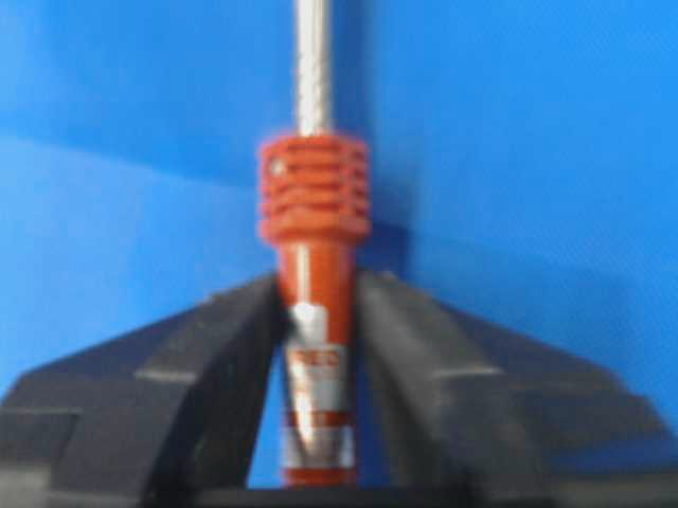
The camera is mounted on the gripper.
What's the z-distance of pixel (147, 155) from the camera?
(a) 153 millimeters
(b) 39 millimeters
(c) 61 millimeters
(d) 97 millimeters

a

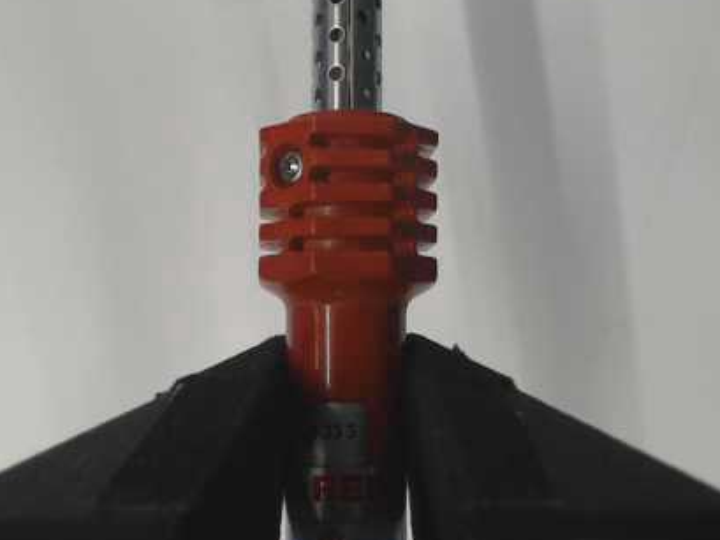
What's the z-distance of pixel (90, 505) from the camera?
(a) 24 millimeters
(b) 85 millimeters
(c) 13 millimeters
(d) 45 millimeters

b

